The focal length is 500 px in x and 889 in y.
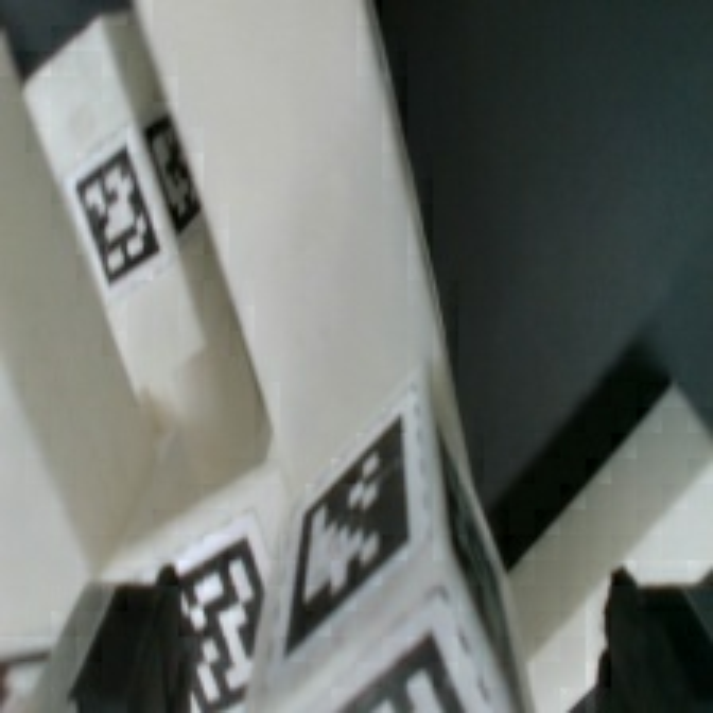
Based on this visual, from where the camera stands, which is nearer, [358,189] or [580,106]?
[358,189]

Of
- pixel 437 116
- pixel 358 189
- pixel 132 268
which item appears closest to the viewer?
pixel 358 189

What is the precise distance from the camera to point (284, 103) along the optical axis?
2.85 inches

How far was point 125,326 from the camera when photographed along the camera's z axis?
152 mm

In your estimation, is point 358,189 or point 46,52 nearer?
point 358,189

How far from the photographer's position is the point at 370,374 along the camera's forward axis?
0.081 m

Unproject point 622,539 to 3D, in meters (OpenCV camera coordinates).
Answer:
(0.092, 0.038, 0.178)

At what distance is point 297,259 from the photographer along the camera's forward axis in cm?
7.8

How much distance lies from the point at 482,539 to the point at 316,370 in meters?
0.031

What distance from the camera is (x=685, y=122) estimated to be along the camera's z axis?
0.564ft

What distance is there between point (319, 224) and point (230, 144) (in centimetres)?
1.5

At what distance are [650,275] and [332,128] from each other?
153 mm

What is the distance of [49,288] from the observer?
9.2 cm

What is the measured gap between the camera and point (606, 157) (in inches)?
6.82

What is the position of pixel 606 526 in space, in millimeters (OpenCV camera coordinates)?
(90, 36, 185)

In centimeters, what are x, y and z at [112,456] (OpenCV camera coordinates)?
(-4.9, 1.2, 9.9)

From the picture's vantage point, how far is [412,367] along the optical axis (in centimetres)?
8.1

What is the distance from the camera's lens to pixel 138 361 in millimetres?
155

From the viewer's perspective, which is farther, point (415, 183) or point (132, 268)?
point (415, 183)

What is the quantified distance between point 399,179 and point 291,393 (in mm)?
27

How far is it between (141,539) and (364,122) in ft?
0.199

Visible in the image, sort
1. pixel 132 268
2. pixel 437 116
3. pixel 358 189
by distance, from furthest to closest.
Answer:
pixel 437 116 > pixel 132 268 > pixel 358 189

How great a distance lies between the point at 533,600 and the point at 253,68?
165 millimetres
